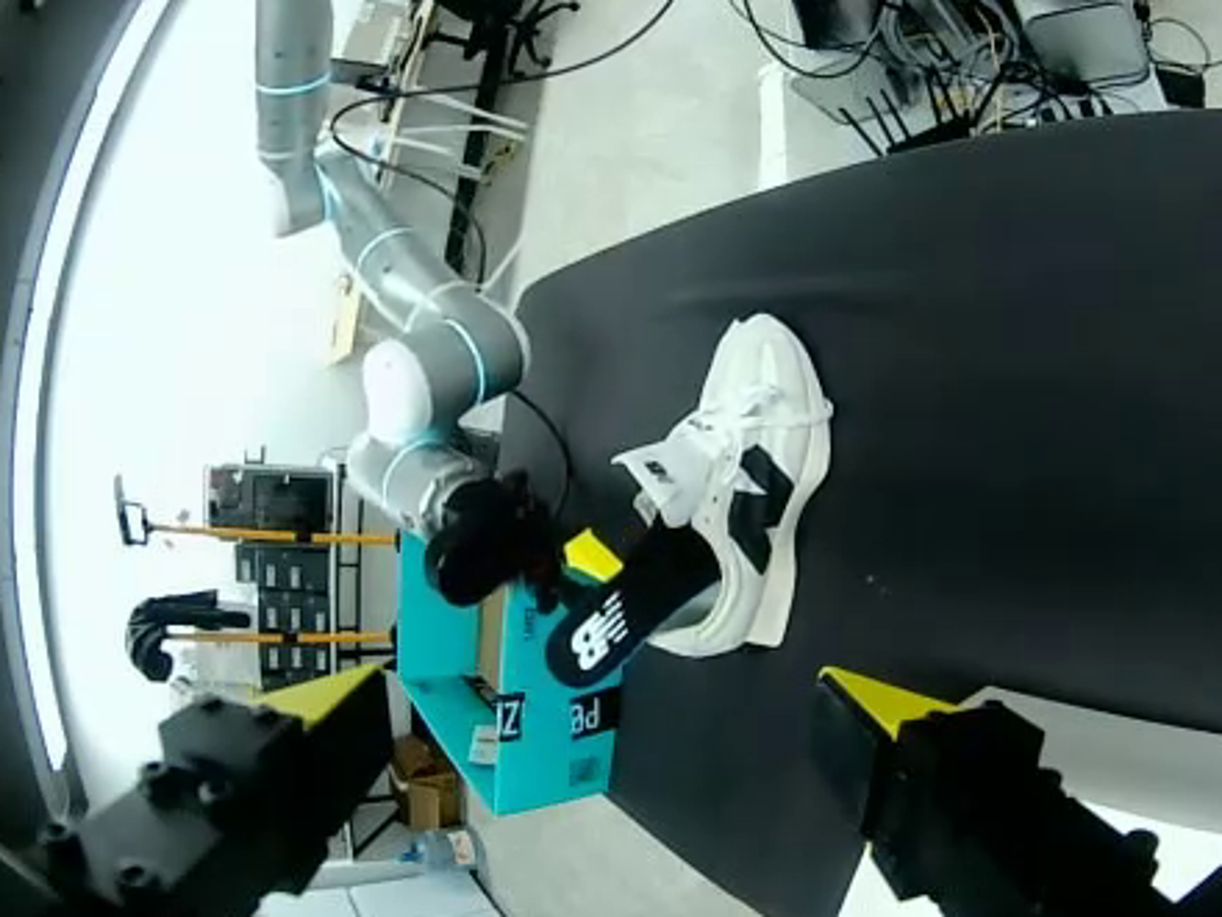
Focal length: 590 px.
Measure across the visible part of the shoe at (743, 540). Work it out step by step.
Real size ~ 24.3 cm
Edges: (709, 367), (765, 645)
Size in the image = sqrt((765 - 709)**2 + (645 - 367)**2) = 284 px
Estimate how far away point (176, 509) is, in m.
2.640
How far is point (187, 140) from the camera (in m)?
2.362
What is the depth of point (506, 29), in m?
2.809
